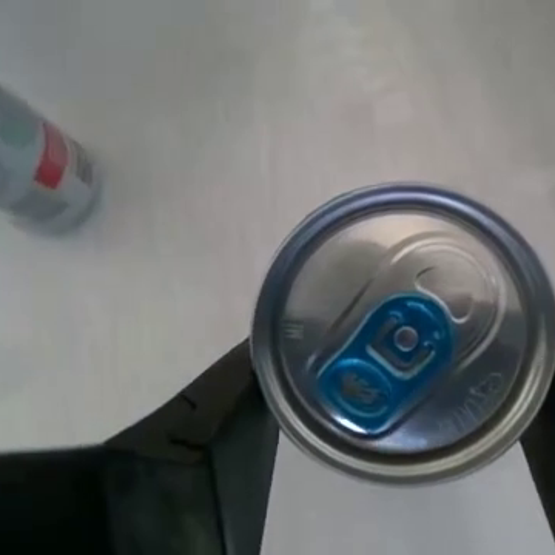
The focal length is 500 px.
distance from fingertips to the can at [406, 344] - 3.6 centimetres
